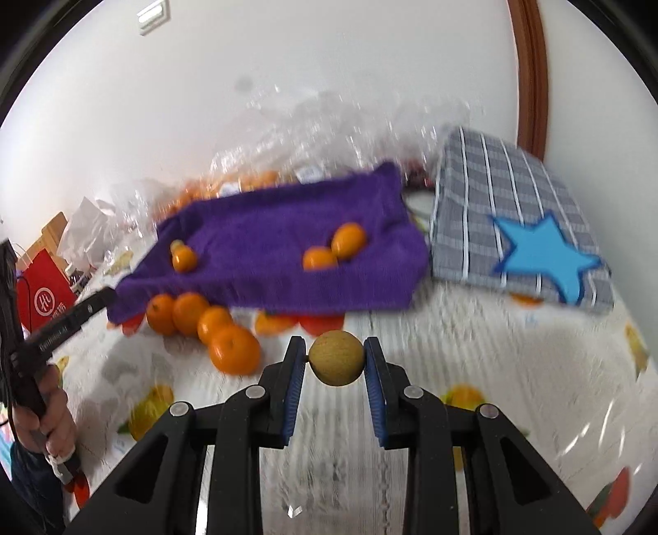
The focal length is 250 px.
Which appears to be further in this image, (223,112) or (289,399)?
(223,112)

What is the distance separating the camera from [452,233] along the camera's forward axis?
24.6 cm

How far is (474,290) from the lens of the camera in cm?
21.4

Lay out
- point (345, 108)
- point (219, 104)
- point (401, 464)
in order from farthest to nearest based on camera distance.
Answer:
point (219, 104)
point (345, 108)
point (401, 464)

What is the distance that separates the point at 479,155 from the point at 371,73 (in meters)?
0.265

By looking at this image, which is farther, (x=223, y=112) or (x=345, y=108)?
(x=223, y=112)

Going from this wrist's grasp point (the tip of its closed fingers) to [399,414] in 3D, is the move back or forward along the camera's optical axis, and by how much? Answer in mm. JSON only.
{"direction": "back", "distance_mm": 58}

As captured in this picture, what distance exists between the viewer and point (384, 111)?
11.81 inches

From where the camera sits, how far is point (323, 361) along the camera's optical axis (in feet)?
0.346

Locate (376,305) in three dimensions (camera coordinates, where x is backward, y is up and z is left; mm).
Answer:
(-198, -21, -34)

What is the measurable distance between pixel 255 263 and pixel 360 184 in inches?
7.38

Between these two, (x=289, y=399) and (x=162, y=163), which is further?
(x=162, y=163)

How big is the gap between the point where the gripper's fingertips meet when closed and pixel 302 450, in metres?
0.078

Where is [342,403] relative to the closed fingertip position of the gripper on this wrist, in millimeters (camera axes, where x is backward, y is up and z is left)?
(-31, -49, -5)

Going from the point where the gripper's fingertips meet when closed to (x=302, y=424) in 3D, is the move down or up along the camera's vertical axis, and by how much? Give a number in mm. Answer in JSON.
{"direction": "down", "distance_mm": 62}

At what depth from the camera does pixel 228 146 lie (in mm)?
432

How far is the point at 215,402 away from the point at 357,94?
53.6 cm

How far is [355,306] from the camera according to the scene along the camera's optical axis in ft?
0.670

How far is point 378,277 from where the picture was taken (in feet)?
0.648

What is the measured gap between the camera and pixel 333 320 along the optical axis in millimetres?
213

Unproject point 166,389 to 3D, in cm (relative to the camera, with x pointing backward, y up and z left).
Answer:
(-17.4, -9.8, 14.9)

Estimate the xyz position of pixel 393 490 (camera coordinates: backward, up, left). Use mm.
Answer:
(-108, -126, -36)

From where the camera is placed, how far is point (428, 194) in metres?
0.366

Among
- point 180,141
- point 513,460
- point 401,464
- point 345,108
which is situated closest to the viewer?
point 513,460

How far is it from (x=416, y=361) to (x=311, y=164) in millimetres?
353

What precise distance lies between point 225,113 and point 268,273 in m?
0.439

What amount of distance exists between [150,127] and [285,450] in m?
0.693
